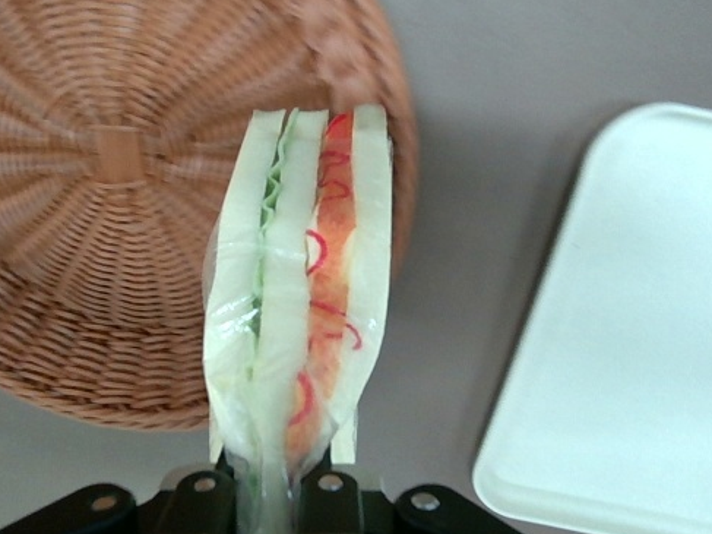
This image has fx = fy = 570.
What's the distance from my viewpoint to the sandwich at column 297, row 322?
about 145mm

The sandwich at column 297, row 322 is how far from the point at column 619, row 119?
about 218mm

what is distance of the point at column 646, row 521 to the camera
about 384mm

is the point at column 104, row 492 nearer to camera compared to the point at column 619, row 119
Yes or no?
yes

